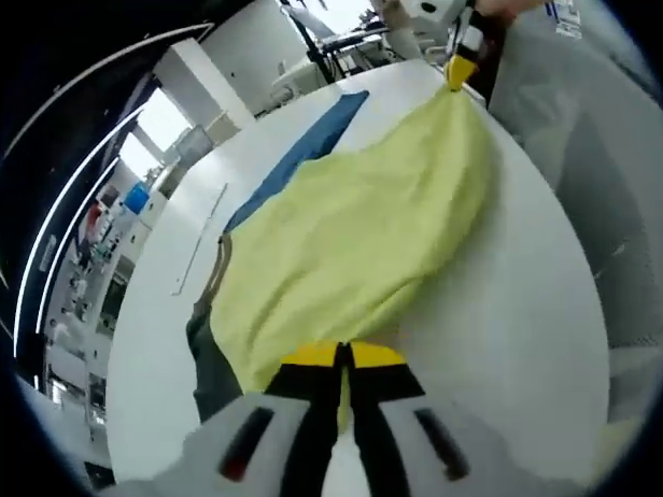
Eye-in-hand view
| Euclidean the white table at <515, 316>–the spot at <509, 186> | 5 inches |
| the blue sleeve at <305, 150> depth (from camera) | 15 inches |
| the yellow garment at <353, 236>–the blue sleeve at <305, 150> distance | 10 inches |
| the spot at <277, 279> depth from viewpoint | 9 inches |
